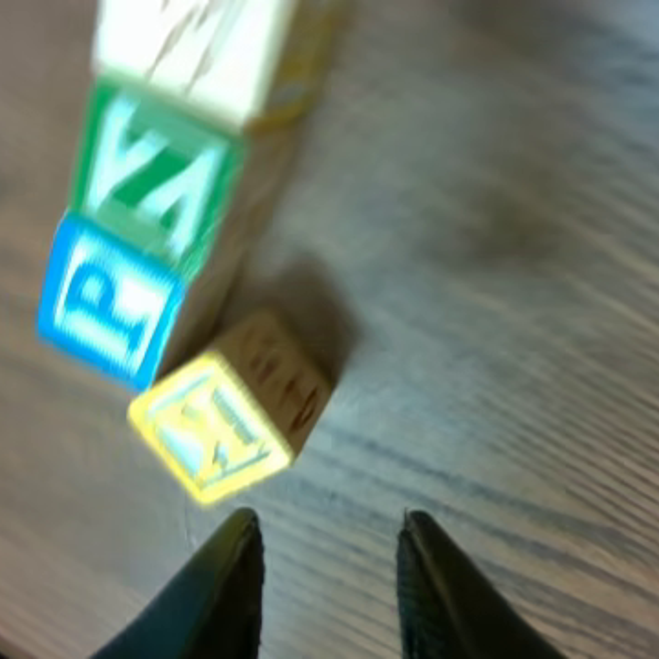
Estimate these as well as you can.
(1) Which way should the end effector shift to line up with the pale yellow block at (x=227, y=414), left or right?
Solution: That's left.
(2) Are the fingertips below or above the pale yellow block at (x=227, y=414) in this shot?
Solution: In the shot, the fingertips are below the pale yellow block at (x=227, y=414).
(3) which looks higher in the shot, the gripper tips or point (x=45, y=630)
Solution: In the shot, the gripper tips appear higher than point (x=45, y=630).
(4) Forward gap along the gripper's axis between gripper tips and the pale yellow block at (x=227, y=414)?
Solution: Estimated 34 mm.
